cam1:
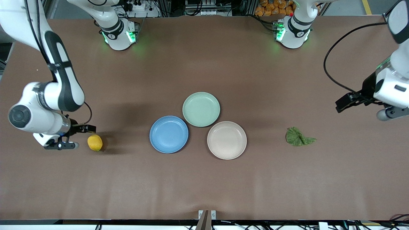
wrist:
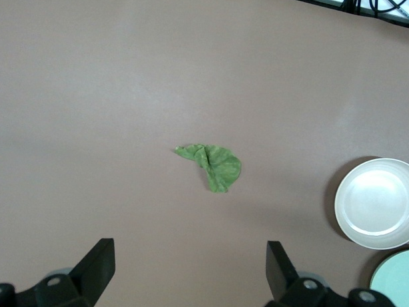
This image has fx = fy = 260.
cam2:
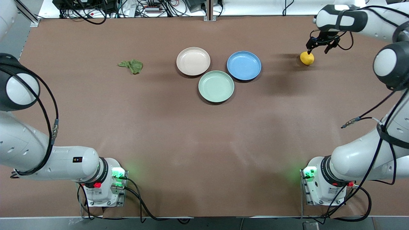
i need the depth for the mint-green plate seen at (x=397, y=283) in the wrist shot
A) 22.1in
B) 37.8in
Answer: A
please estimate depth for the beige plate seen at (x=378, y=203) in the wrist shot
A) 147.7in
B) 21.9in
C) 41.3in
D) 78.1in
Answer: B
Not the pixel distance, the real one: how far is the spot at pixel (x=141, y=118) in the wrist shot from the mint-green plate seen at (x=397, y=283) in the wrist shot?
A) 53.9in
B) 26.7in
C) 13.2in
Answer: B
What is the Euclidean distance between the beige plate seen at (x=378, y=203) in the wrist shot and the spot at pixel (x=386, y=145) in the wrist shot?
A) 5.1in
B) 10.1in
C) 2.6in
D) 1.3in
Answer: A
